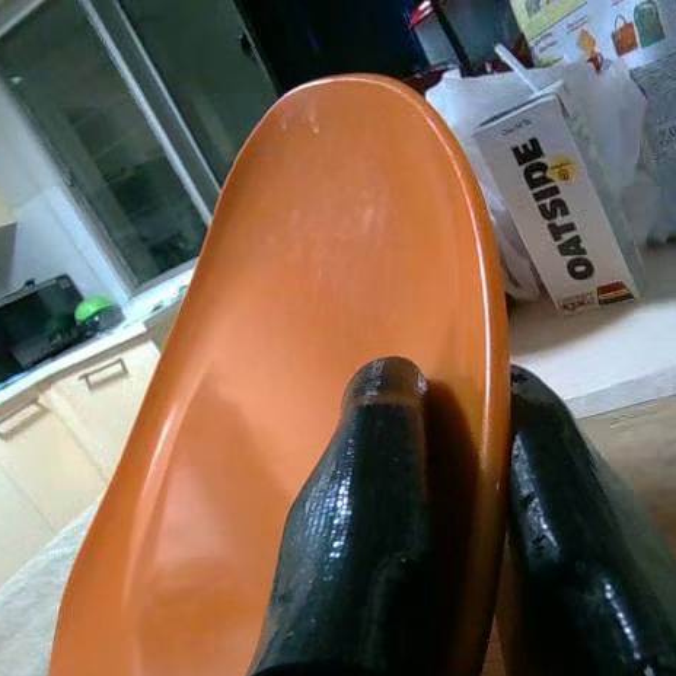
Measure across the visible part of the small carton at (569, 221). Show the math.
Physical size ≈ 11.2 cm
Edges: (516, 107), (608, 303)
Size in pixels = √((608 − 516)² + (303 − 107)²) = 217 px
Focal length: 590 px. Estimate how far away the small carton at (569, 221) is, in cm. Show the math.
Depth = focal length × physical size ÷ size in pixels = 590 × 11.2 ÷ 217 = 30.5 cm
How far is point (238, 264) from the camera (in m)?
0.24
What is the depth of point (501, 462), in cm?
7.0
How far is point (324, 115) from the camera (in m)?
0.17
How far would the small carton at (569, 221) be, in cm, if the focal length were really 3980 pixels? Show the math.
Depth = focal length × physical size ÷ size in pixels = 3980 × 11.2 ÷ 217 = 205.4 cm
